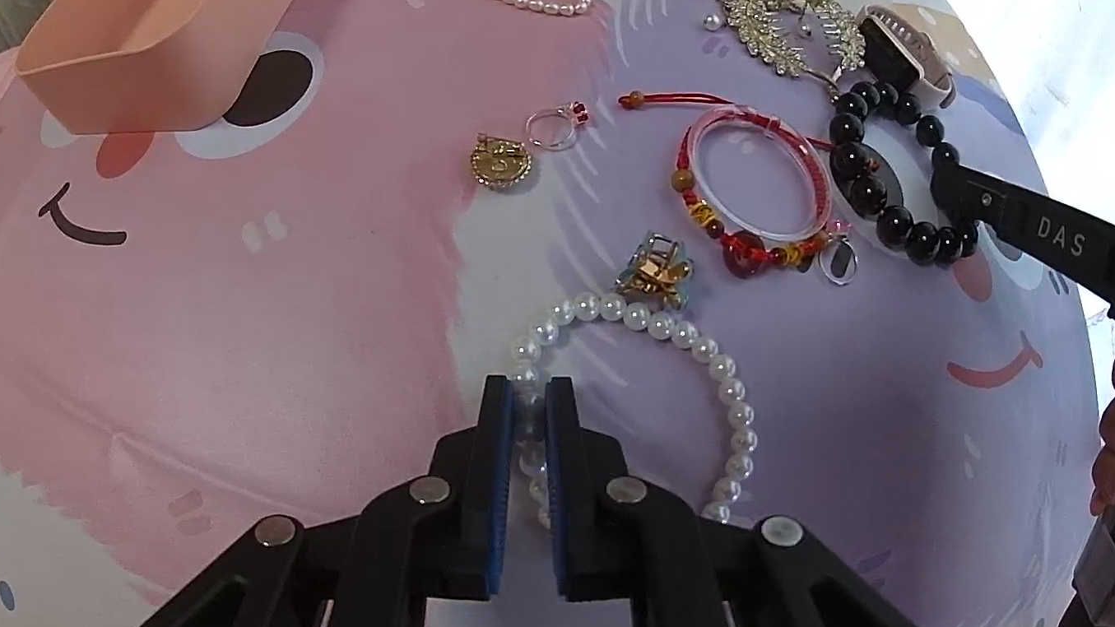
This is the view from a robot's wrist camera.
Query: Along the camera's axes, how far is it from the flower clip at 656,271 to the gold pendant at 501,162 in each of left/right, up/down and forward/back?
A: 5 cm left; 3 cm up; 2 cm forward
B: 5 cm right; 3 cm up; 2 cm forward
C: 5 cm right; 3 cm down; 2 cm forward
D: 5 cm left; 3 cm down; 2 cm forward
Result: A
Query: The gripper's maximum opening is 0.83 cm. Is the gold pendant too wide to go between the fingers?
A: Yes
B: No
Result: A
